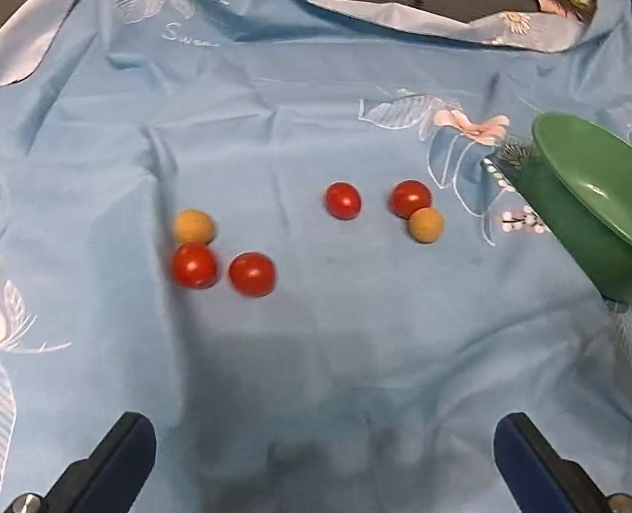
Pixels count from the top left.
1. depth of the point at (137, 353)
Its depth is about 20.8 centimeters.
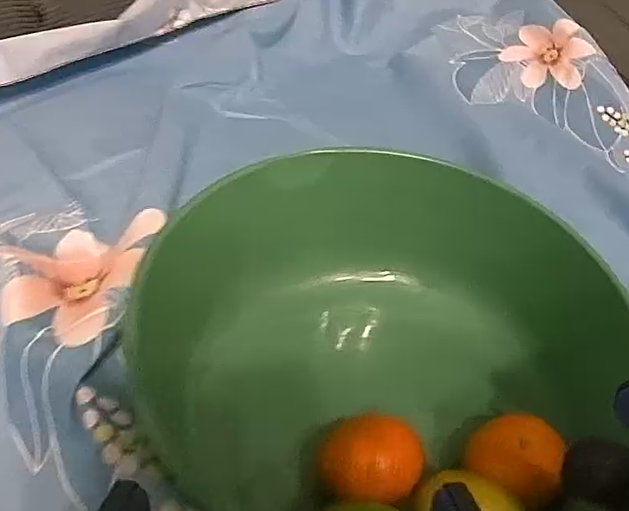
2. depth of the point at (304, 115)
Its depth is about 45.9 centimeters.
